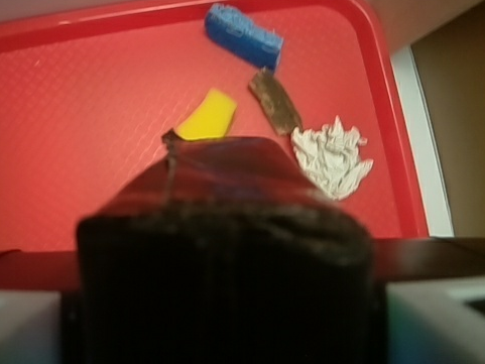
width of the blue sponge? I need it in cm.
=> Roughly 3.0 cm.
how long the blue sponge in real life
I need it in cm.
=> Roughly 7.1 cm.
